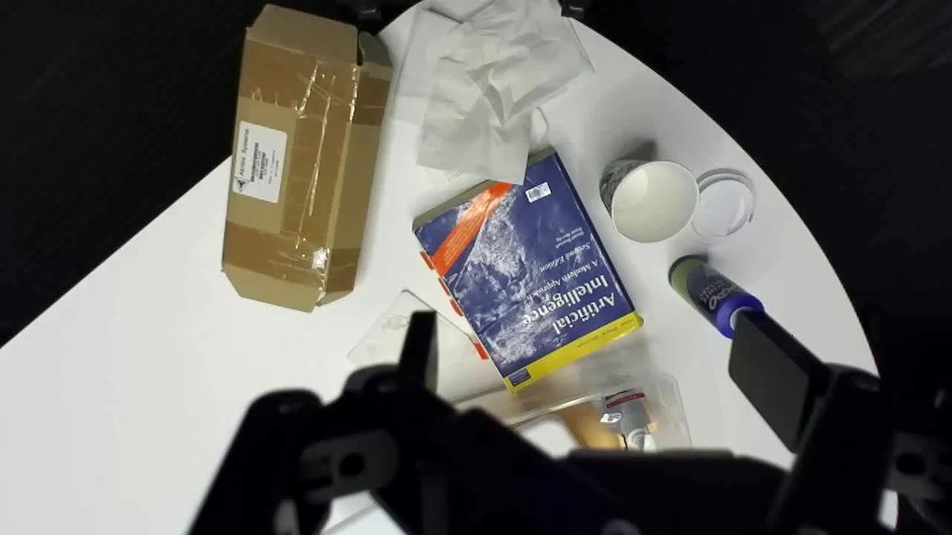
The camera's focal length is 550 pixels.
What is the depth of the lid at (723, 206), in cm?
66.0
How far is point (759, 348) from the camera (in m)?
0.142
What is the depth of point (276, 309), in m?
0.681
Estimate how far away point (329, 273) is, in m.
0.608
